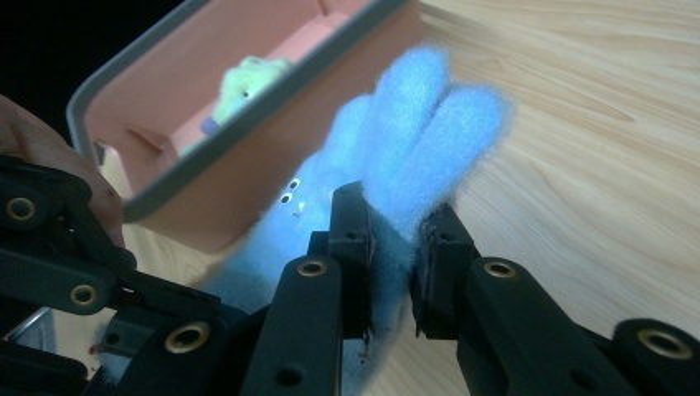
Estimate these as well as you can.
[request] The green glove near [248, 81] is how far from the camera?
A: 0.579 metres
B: 1.166 metres
C: 2.348 metres
D: 0.287 metres
[reply] D
[request] Which one is closer to the lens, pixel [220, 198] or pixel [50, 230], in this image?
A: pixel [50, 230]
B: pixel [220, 198]
[reply] A
[request] Along the viewing direction, how far away is pixel [689, 190]?
A: 0.891 metres
B: 0.185 metres
C: 1.956 metres
D: 0.406 metres
[reply] B
[request] What depth would a depth sensor at the camera report for pixel [118, 25]?
A: 0.861 metres
B: 0.491 metres
[reply] B
[request] Find the distance between pixel [567, 75] and the green glove near [248, 81].
A: 0.415 metres
B: 0.732 metres
C: 0.134 metres
D: 0.235 metres
[reply] D
[request] Depth of pixel [187, 180] from the viewer?
A: 0.102 metres
B: 0.444 metres
C: 0.213 metres
D: 0.928 metres
[reply] C
[request] is pixel [567, 75] further away than 0.1 metres from cam
A: No
B: Yes
[reply] B
